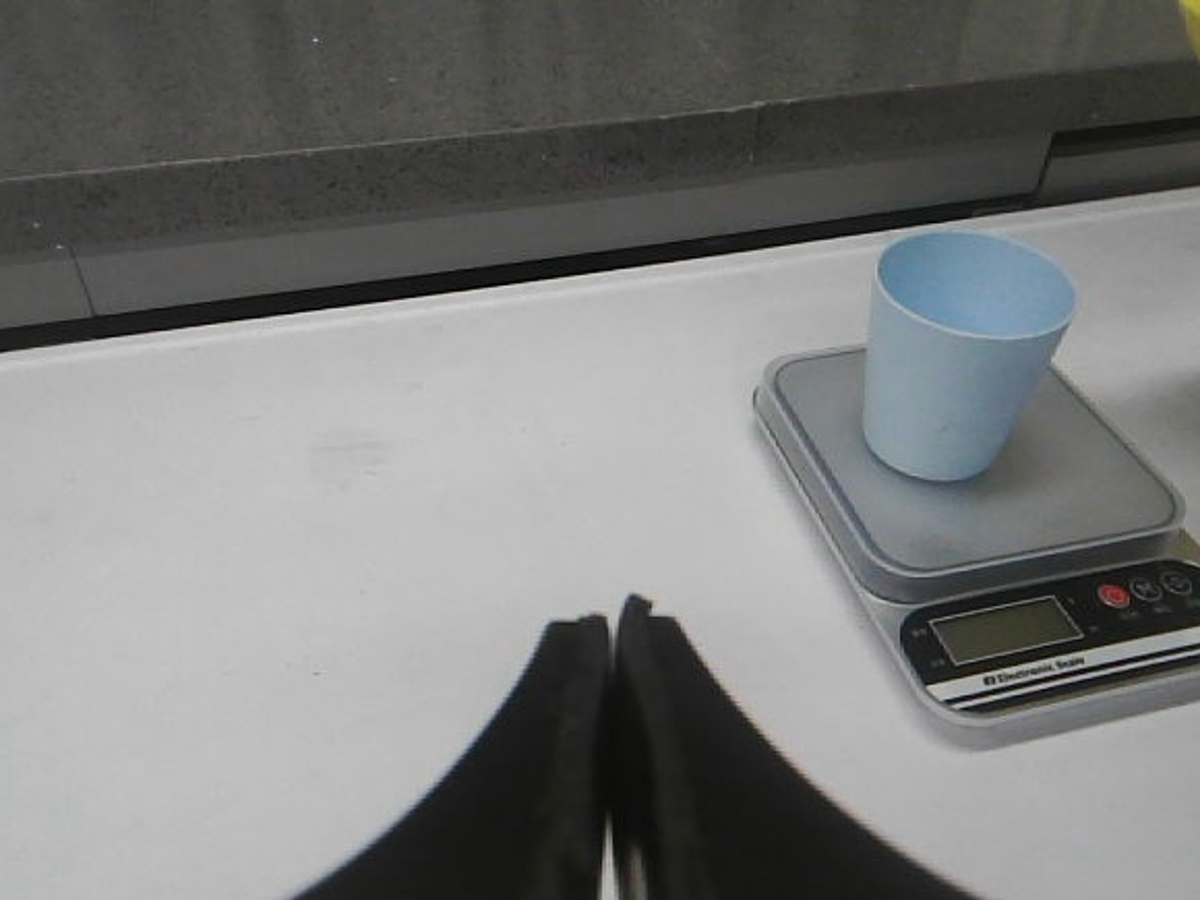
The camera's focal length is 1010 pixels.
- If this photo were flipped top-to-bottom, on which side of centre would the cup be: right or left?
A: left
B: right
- B
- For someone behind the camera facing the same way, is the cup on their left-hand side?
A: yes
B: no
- B
